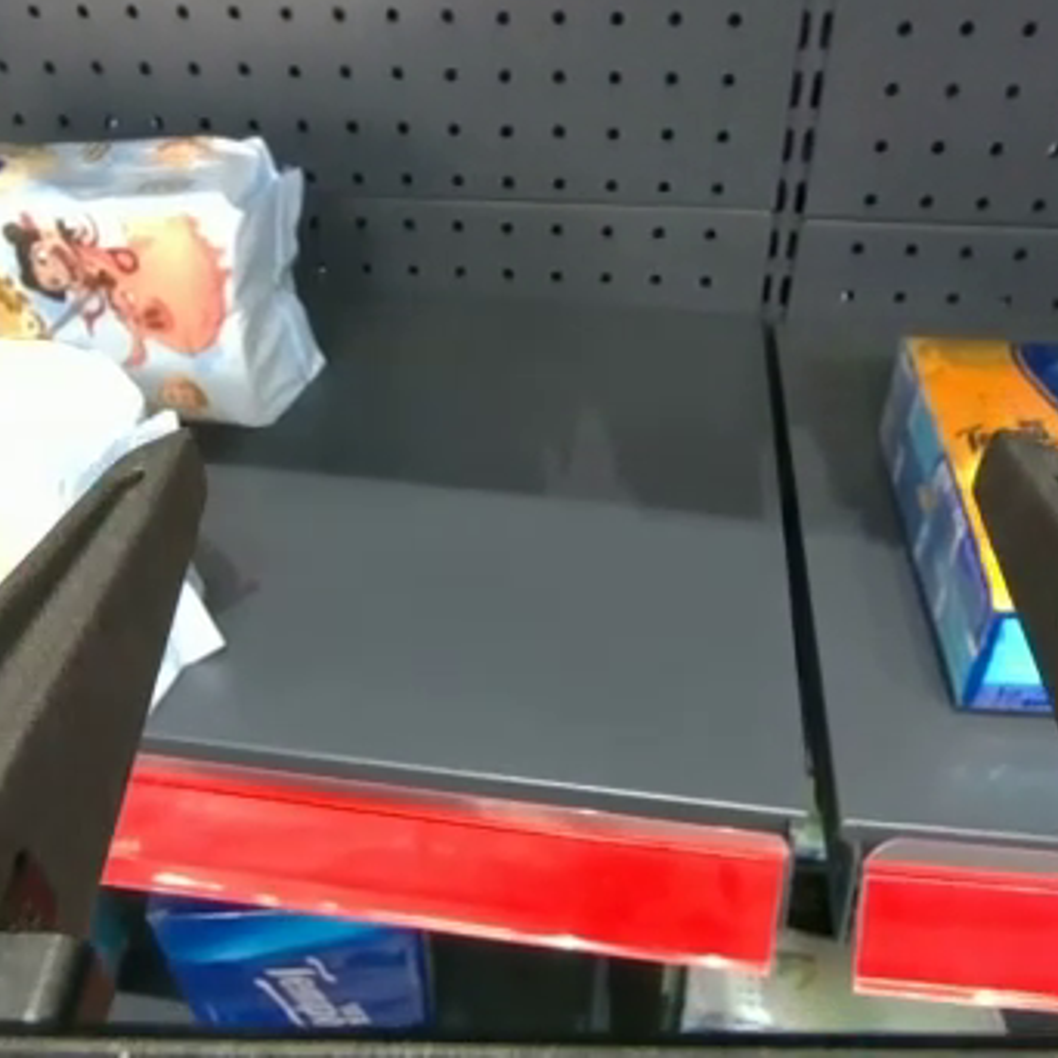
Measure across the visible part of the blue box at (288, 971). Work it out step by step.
Physical size ~ 14.9 cm
Endpoints: (168, 958), (424, 987)
Size in pixels = sqrt((424 - 168)**2 + (987 - 958)**2) = 258 px
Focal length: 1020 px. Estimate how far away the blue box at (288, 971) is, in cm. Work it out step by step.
Depth = focal length * physical size / size in pixels = 1020 * 14.9 / 258 = 58.9 cm
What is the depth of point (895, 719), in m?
0.316
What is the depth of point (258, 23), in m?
0.465
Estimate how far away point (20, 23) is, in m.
0.483
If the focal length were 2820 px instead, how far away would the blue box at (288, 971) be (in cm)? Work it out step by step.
Depth = focal length * physical size / size in pixels = 2820 * 14.9 / 258 = 162.9 cm
